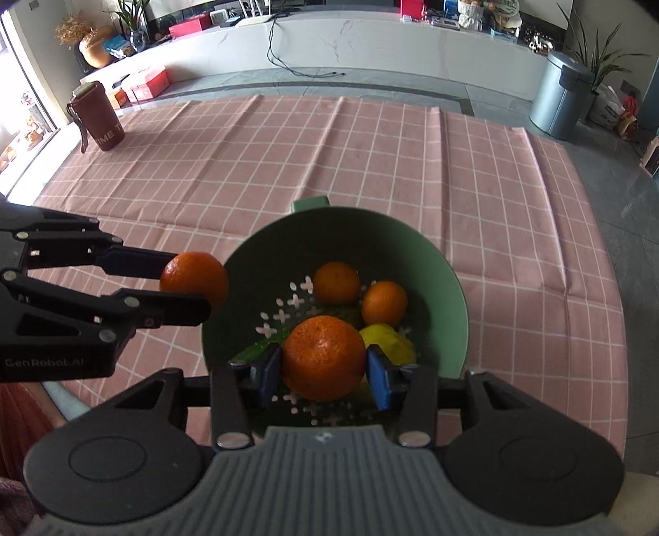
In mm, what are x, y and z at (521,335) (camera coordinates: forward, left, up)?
(262, -199, -58)

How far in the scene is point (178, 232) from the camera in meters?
0.36

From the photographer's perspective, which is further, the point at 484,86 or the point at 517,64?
the point at 484,86

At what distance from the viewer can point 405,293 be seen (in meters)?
0.26

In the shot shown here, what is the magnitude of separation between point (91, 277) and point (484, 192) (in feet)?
1.81

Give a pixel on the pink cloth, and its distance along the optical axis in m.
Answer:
[370,165], 0.393 m

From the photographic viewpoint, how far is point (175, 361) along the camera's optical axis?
281 millimetres

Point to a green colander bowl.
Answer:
(449, 285)

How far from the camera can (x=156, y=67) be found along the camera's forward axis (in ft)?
4.70

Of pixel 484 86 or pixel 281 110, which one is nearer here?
pixel 281 110

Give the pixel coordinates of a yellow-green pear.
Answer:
(389,342)

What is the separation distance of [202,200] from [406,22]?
1.44m

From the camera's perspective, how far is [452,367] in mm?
194

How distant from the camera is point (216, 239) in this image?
35.1 centimetres

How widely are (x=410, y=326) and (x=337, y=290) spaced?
7.3 centimetres

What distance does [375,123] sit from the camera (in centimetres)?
44.3

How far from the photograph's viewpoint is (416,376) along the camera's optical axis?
0.09 meters

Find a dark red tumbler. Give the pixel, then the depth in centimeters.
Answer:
[100, 118], 44.7 centimeters

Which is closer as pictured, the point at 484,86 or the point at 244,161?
the point at 244,161

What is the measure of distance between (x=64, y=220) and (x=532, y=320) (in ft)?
1.32

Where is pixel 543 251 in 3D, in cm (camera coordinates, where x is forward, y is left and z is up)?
(30.7, -26.6, 3.3)
